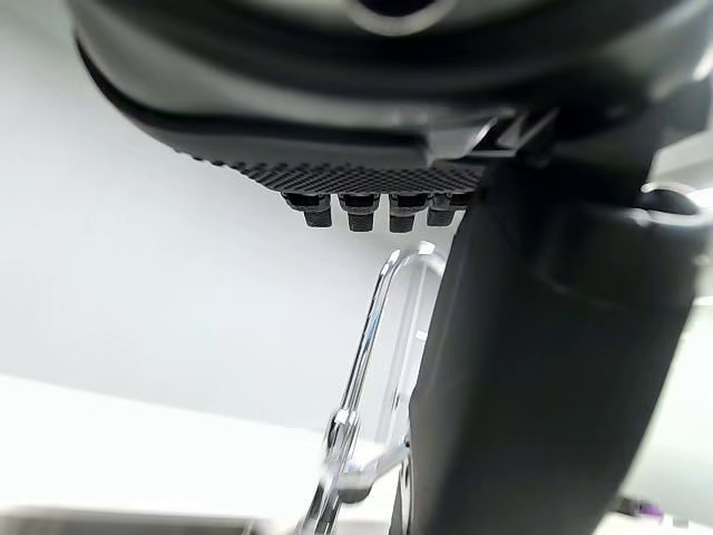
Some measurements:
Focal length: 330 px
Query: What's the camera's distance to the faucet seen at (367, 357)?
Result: 41.1 cm
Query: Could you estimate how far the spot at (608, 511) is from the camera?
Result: 6.1 cm
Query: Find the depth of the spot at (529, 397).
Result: 5.3 cm
